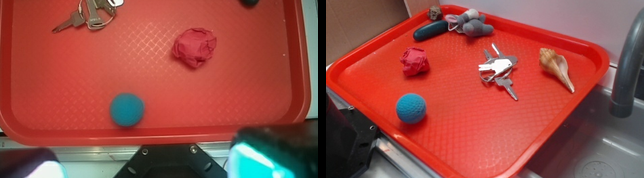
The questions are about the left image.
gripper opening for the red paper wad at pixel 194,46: 46 mm
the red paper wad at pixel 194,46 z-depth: 255 mm
